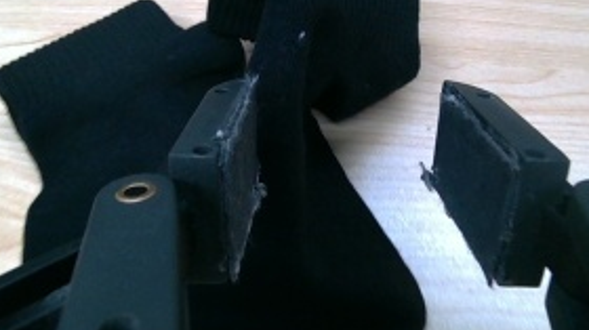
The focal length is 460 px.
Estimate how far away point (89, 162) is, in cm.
17.6
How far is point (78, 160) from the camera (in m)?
0.177
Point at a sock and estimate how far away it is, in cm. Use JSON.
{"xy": [102, 95], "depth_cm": 19.0}
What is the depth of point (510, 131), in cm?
7.8
